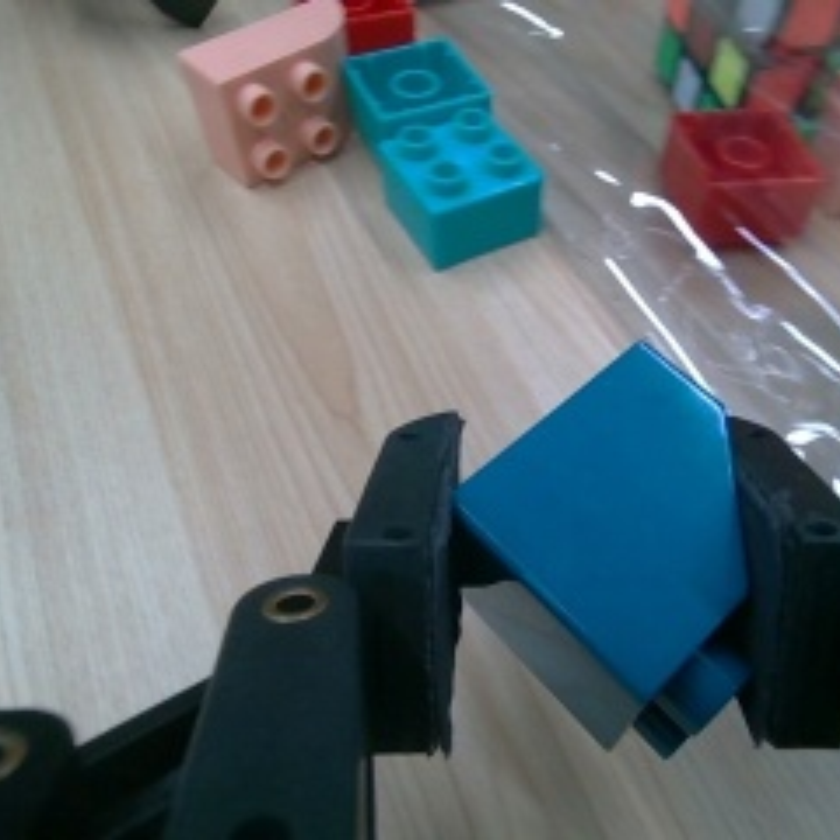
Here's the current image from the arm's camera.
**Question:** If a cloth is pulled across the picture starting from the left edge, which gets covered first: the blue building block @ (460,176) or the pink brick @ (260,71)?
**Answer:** the pink brick

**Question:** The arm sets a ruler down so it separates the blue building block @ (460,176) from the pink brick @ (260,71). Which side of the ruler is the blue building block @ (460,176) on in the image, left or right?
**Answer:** right

